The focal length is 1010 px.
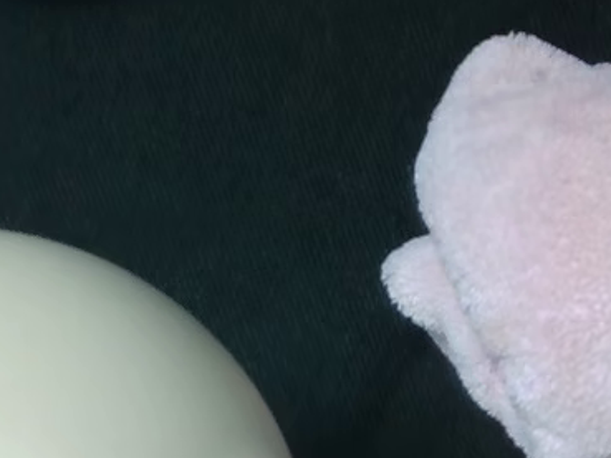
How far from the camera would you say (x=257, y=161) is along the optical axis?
1.027 feet

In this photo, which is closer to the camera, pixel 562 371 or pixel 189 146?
pixel 562 371

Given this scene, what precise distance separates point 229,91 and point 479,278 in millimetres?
104

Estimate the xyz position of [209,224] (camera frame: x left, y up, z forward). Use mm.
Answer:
(30, 2, 313)

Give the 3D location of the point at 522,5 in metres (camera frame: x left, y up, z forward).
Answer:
(-0.064, 0.066, 0.314)

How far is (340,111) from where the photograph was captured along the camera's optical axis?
31.3 centimetres

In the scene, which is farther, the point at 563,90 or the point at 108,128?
the point at 108,128

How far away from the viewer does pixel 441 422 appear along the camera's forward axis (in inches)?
12.53

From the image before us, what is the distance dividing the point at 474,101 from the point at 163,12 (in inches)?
3.97

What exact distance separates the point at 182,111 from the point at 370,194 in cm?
6.3

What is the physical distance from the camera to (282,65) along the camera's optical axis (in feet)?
1.02

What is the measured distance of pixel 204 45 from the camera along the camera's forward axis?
311mm

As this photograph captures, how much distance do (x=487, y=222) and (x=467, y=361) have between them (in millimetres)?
39

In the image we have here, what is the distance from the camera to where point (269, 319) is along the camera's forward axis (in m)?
0.32

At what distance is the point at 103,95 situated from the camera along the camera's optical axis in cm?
31.1

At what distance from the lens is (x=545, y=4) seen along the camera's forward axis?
0.31 metres

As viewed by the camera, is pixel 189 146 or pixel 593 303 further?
pixel 189 146

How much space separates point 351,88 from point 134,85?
0.218 ft

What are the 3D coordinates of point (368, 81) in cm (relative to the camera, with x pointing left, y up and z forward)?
(-1.9, 4.5, 31.3)

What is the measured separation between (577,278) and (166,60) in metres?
0.14

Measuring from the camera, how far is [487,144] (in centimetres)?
26.0
